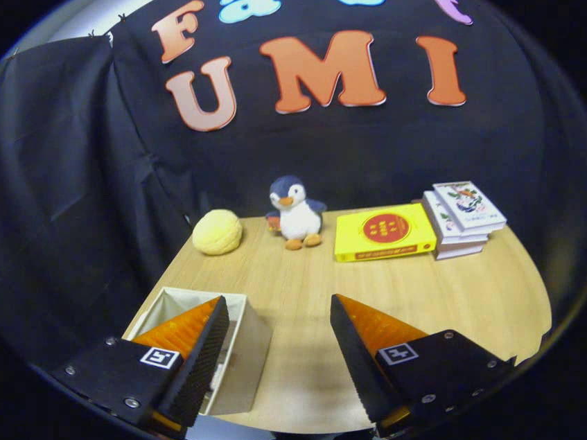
> For grasp planning: is the width of the yellow round plush more than 10 inches? (Y/N)
N
> Relative to the yellow round plush at 218,227, where is the yellow book at 388,232 along the camera's left/right, up/down and forward/back axes?
Right: 17.9 inches, down: 0.2 inches, back: 4.7 inches
